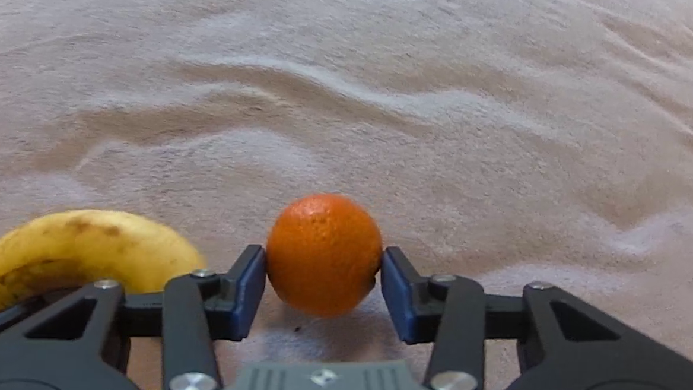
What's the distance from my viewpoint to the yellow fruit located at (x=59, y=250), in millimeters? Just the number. 173
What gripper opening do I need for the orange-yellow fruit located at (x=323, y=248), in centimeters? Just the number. 3.5
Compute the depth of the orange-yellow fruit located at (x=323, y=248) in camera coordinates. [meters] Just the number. 0.130
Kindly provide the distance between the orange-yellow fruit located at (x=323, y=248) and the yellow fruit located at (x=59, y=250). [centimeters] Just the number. 12.9
